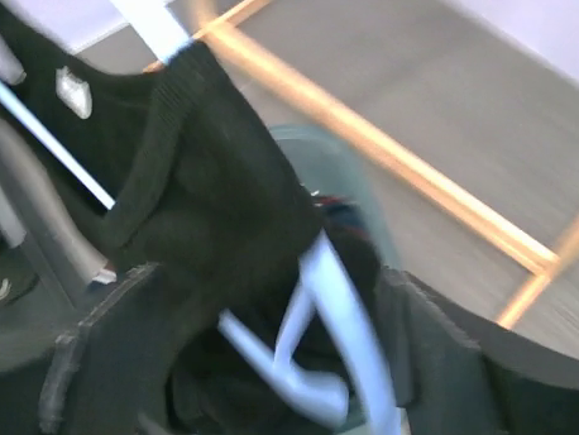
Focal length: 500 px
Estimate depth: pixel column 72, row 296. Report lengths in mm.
596 mm

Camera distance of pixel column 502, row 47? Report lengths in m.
0.764 m

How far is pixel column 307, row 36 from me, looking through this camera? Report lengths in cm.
79.4 cm

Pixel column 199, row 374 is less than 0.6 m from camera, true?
yep

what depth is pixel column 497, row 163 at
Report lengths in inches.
26.0 in

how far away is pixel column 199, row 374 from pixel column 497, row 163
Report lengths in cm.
48.6 cm

